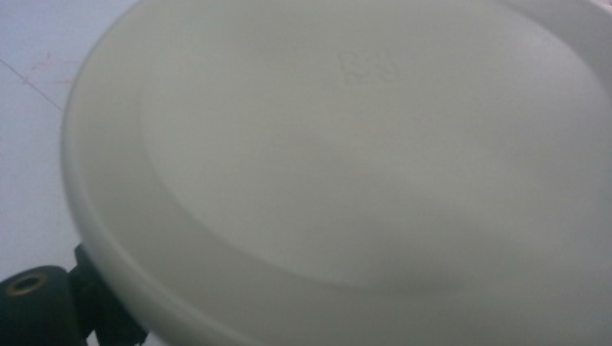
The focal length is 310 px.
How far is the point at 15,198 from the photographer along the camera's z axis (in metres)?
0.163

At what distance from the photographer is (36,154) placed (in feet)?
0.589

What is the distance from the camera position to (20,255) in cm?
14.4

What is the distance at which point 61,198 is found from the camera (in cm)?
16.3

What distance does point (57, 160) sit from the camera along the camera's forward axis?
0.176 metres

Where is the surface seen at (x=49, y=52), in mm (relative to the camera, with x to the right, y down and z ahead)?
(-194, -91, 237)

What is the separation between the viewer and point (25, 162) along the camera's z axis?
17.6cm

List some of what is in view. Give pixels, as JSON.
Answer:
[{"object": "white lid", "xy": [361, 144]}]

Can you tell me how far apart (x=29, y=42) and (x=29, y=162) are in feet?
0.433

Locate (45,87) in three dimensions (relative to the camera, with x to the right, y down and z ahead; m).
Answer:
(-0.178, -0.059, 0.213)

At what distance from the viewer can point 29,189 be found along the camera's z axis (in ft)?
0.544

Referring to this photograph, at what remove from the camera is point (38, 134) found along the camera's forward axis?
188mm
